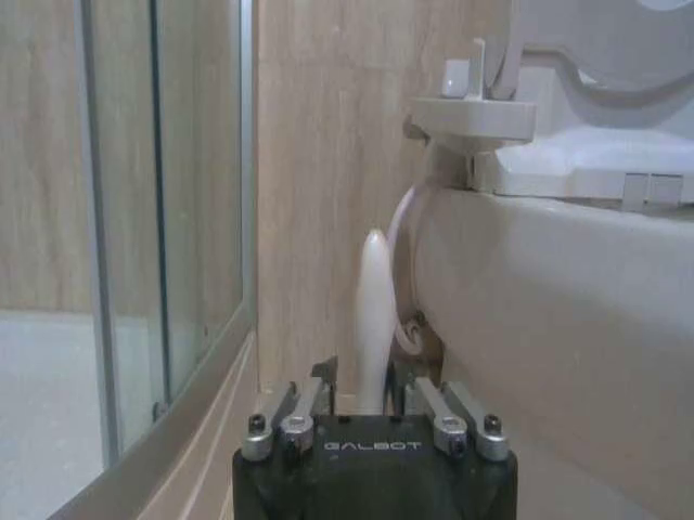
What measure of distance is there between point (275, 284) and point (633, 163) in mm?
672

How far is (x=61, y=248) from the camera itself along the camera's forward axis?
78.7cm

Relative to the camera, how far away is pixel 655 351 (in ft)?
0.858

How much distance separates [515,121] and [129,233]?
412 millimetres

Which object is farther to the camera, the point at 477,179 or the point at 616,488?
the point at 477,179

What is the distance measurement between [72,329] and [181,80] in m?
0.525

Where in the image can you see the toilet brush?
[374, 314]

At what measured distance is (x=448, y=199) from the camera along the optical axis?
531 millimetres

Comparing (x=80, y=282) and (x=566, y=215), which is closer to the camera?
(x=566, y=215)

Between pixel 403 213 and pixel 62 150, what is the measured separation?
2.470 feet

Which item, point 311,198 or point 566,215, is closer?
point 566,215

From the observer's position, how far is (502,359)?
40.7 centimetres

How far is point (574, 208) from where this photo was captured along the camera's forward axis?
1.135 feet

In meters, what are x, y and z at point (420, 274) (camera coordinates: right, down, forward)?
(0.120, 0.012, 0.608)

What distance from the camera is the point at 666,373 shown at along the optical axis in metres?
0.257

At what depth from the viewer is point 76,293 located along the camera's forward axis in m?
0.796

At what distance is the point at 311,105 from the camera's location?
2.589 feet

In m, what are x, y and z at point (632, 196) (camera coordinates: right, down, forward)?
(0.374, -0.069, 0.465)
